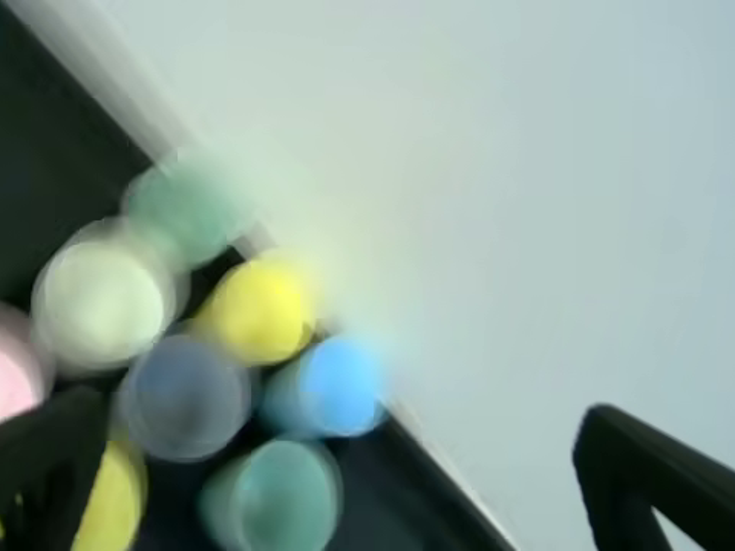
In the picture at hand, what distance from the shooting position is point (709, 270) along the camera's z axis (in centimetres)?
28.8

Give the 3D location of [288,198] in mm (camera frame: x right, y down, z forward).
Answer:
(-58, -56, 357)

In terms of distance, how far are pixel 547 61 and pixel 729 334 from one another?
0.609 ft

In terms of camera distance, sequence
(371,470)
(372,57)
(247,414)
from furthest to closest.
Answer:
(371,470)
(247,414)
(372,57)

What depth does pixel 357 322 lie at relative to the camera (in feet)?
1.30

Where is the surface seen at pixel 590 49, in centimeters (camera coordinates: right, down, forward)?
(10.6, -10.9, 25.1)

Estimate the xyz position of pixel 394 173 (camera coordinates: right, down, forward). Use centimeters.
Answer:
(1.6, -6.4, 31.7)

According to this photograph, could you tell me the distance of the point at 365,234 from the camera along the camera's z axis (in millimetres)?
350

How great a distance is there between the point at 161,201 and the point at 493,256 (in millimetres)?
234

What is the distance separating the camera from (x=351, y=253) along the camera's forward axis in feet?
1.19

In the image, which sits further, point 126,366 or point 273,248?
point 273,248

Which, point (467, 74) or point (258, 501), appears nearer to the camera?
point (467, 74)

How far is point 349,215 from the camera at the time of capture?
345 millimetres

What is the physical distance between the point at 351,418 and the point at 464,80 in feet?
0.84

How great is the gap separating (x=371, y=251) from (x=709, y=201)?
0.19m

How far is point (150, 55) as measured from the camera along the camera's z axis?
34.1cm

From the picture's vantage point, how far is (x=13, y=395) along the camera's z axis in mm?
235

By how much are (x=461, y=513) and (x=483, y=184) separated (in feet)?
1.09

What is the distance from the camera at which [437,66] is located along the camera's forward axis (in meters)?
0.28

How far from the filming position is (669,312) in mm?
308

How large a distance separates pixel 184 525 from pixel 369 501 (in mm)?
182

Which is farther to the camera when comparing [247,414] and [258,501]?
[247,414]

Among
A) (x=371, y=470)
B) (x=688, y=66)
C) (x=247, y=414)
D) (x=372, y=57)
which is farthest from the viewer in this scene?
(x=371, y=470)
